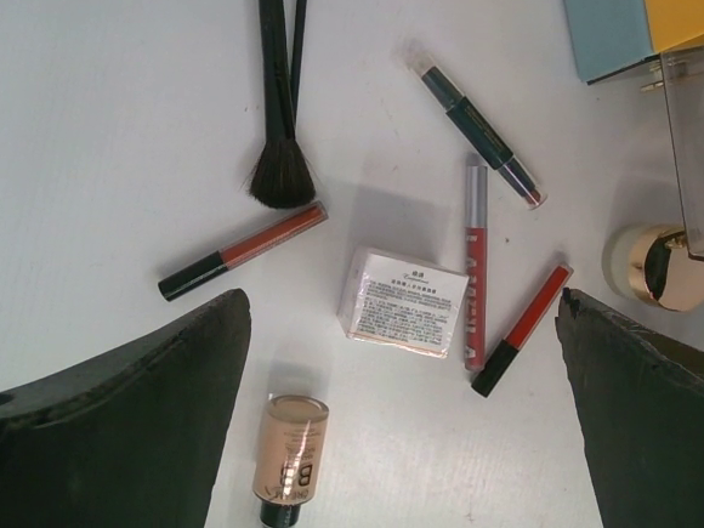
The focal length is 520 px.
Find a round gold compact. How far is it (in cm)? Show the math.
Position in the image: (653, 273)
Endpoints: (648, 304), (672, 226)
Size in the image = √((672 - 648)² + (304 - 226)²) = 82 px
Physical size ≈ 5.2 cm
Distance from the camera = focal length · physical size / size in the image = 520 · 5.2 / 82 = 33.0 cm
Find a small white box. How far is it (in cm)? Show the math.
Position in the image: (403, 294)
Endpoints: (391, 344), (412, 259)
Size in the image = √((412 - 391)² + (344 - 259)²) = 88 px
Physical size ≈ 4.7 cm
Distance from the camera = focal length · physical size / size in the image = 520 · 4.7 / 88 = 27.8 cm
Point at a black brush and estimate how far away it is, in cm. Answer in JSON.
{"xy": [282, 188], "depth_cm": 30.2}
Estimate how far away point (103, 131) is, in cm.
29.2
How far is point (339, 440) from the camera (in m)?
0.332
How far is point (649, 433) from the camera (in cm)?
9.3
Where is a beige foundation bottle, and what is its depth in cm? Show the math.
Position in the image: (296, 413)
Endpoints: (258, 456), (319, 467)
Size in the image = √((319 - 258)² + (467 - 456)²) = 62 px
Physical size ≈ 3.5 cm
Distance from the camera = focal length · physical size / size in the image = 520 · 3.5 / 62 = 29.4 cm
